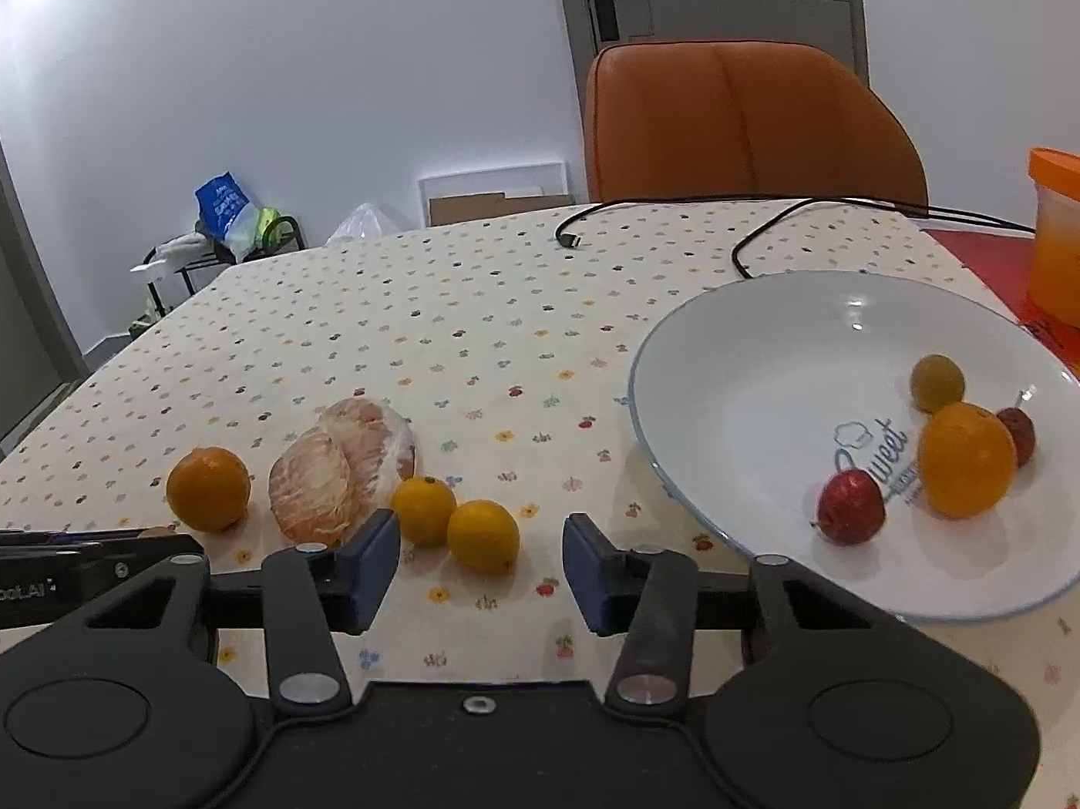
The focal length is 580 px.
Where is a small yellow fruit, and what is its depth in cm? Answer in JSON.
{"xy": [422, 501], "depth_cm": 20.3}
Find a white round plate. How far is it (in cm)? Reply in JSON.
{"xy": [773, 379], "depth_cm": 23.7}
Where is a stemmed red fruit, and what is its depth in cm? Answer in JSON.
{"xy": [850, 501], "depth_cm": 15.3}
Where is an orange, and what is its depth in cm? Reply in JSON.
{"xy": [208, 483], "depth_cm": 22.1}
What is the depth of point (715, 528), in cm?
14.1
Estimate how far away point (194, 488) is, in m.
0.219
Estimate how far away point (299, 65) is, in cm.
155.9
